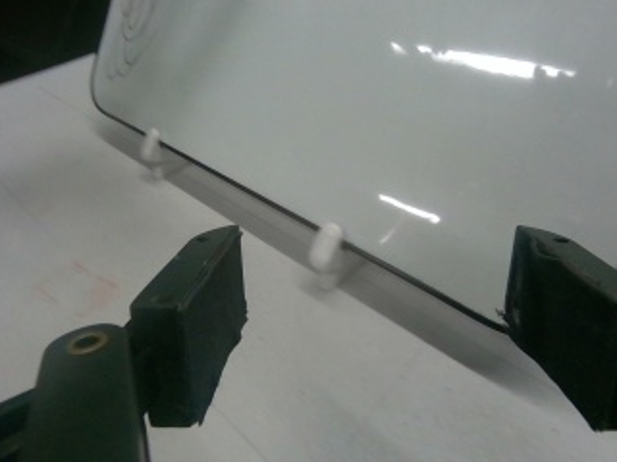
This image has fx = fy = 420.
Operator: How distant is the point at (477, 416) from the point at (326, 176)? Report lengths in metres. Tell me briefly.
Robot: The distance of the point at (326, 176) from the point at (477, 416) is about 0.126 m.
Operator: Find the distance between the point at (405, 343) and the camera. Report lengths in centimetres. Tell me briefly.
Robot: The camera sees the point at (405, 343) at a depth of 18.9 cm.
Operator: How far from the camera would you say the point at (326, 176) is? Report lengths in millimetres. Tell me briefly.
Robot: The range from the camera to the point at (326, 176) is 209 mm.
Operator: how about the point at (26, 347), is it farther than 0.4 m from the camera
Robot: no
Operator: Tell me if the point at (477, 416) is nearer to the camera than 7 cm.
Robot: no
